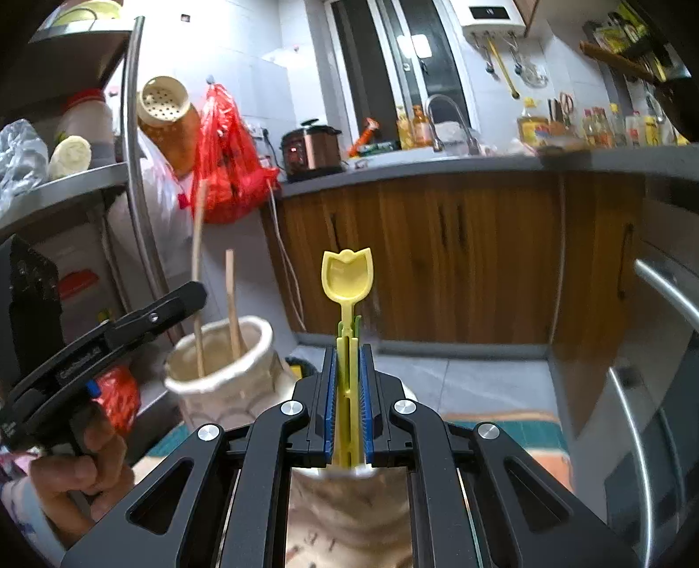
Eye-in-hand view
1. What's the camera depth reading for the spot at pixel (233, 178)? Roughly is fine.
0.86 m
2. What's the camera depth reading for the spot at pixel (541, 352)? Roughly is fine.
0.87 m
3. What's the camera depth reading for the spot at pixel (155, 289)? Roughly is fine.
0.42 m
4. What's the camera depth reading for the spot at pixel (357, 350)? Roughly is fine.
0.12 m
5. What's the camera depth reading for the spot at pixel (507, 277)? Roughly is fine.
0.84 m
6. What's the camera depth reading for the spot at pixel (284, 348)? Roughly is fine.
1.32 m
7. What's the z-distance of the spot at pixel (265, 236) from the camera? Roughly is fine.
1.20 m
